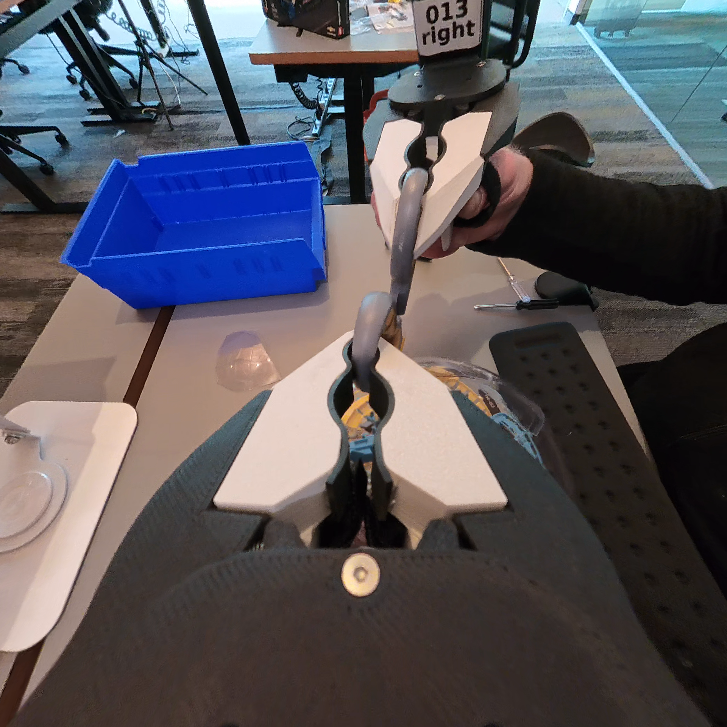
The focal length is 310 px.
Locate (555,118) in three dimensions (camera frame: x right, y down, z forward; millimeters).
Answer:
(284, -363, 452)

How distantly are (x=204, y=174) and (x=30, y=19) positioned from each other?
2.050 meters

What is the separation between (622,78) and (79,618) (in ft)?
12.739

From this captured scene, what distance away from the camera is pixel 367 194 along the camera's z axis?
183.3 centimetres

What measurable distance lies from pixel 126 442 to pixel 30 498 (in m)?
0.094

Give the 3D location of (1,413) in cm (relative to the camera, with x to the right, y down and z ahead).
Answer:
(-44.1, 6.1, 37.2)

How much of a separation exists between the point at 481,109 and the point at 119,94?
11.002 ft

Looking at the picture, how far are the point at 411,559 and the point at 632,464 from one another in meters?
0.352

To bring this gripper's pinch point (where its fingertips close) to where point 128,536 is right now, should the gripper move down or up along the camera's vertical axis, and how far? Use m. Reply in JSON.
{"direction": "down", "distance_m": 0.048}

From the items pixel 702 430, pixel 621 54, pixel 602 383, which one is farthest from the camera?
pixel 621 54

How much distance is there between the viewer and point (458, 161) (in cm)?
15.8

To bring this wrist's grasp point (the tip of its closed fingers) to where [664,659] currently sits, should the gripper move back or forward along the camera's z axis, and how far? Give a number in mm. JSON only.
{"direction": "forward", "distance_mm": 78}

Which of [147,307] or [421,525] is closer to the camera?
[421,525]

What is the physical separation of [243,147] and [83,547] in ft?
1.728

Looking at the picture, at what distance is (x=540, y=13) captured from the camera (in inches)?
117.72

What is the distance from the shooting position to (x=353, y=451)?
0.277 metres

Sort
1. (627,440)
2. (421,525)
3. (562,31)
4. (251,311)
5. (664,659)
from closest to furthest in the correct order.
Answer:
(421,525) < (664,659) < (627,440) < (251,311) < (562,31)

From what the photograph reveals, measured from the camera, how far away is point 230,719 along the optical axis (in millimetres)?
36

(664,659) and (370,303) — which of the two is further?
(664,659)

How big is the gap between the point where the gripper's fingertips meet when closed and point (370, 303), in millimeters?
40

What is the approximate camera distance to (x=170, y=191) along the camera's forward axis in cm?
48.3

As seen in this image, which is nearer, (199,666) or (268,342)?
(199,666)

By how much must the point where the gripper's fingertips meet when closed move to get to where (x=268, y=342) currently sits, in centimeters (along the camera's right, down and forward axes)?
(-12.6, -1.3, 25.4)

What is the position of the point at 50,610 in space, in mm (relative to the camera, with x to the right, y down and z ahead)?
(-281, 222, 274)

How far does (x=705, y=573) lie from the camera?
0.249m

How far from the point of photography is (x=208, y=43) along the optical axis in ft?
3.238

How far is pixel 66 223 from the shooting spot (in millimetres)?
1760
